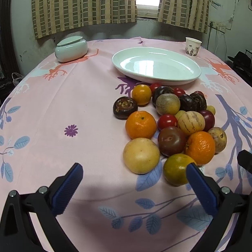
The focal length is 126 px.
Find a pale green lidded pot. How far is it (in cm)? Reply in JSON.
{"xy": [71, 49], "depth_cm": 35.7}
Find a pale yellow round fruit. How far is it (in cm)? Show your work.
Location: (141, 155)
Endpoints: (127, 168), (153, 142)
Apparent size = sqrt((153 - 127)**2 + (168 - 142)**2) = 37 px
Real size ~ 4.5 cm
Distance from the camera = focal length * real size / apparent size = 126 * 4.5 / 37 = 15.3 cm
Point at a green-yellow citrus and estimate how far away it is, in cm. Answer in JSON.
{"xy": [178, 172], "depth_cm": 12.7}
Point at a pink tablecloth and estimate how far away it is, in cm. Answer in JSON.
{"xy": [52, 124], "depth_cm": 20.0}
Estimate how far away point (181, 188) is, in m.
0.14
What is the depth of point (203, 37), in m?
0.85
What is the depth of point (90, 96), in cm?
25.1
